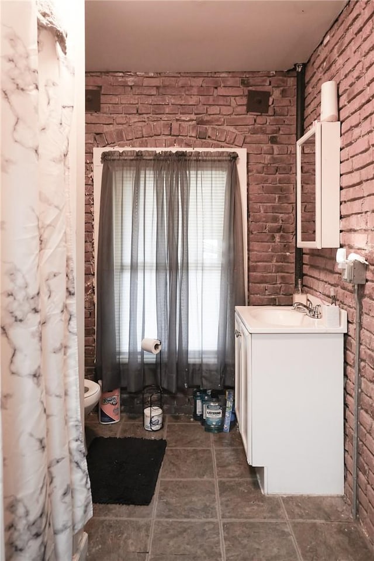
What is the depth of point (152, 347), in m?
3.203
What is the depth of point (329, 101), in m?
2.480
